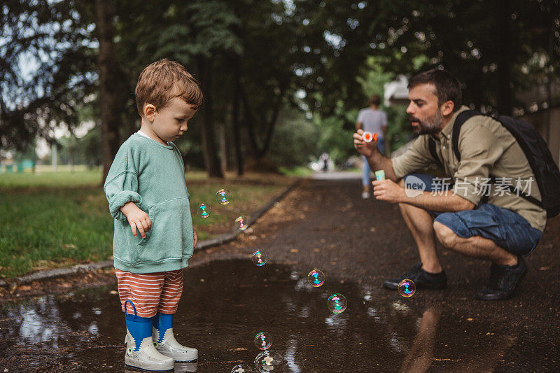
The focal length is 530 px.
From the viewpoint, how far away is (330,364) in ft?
9.82

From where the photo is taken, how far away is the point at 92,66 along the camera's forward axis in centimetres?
1523

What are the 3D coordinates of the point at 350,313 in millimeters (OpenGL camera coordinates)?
(536, -966, -4055)

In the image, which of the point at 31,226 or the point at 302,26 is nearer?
the point at 31,226

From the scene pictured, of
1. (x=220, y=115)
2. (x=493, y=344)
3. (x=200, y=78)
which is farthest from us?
(x=220, y=115)

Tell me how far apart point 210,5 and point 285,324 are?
12679 mm

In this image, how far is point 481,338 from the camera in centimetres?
343

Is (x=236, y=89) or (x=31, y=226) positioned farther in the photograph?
(x=236, y=89)

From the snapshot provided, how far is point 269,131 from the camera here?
28516mm

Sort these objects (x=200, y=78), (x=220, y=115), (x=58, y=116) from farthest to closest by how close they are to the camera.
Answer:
(x=220, y=115)
(x=200, y=78)
(x=58, y=116)

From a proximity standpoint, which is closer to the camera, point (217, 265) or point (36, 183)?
point (217, 265)

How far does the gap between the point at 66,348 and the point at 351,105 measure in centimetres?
2361

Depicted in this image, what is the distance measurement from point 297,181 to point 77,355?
20.6 meters

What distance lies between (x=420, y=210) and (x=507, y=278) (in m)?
0.89

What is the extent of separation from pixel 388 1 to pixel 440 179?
8.27 m

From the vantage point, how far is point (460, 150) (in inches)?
162

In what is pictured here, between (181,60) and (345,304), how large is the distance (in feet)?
38.0

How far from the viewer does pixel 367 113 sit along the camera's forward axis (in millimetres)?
12336

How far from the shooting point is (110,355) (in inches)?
123

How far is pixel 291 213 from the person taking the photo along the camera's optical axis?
11.2 meters

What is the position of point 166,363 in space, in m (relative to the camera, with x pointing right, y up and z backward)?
(-0.62, -0.97, -2.91)

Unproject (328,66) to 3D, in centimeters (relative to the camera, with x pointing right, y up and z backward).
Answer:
(221, 543, -2411)

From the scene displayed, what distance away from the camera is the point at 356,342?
3371 millimetres
